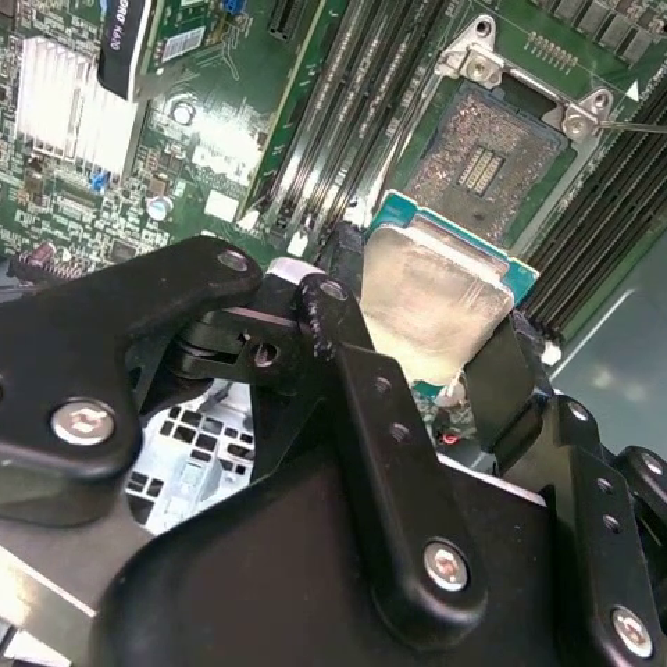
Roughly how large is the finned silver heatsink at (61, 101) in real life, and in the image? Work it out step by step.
Physical span ≈ 4.7 cm
Edges: (19, 89), (139, 123)
Span in the image = √((139 − 19)² + (123 − 89)²) = 125 px
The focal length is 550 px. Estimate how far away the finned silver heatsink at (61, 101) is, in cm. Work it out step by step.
Distance from the camera = focal length × physical span ÷ span in the image = 550 × 4.7 ÷ 125 = 20.7 cm
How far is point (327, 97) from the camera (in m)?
0.219
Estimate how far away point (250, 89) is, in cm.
22.0
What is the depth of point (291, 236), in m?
0.242
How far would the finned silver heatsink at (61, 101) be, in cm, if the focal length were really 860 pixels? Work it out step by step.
Distance from the camera = focal length × physical span ÷ span in the image = 860 × 4.7 ÷ 125 = 32.3 cm
